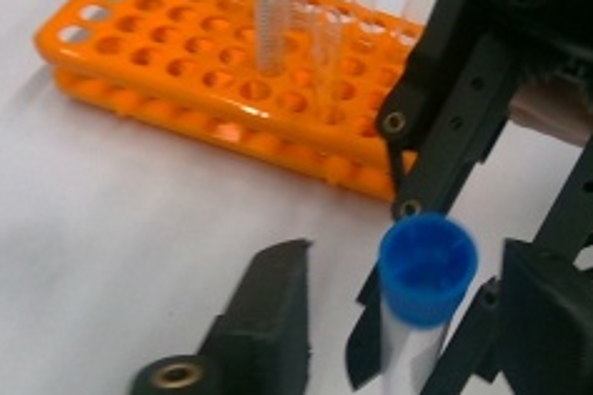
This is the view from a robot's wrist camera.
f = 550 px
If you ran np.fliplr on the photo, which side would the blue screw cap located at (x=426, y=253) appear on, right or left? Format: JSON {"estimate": "left"}
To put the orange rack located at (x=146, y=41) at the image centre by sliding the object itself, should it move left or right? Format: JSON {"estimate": "right"}
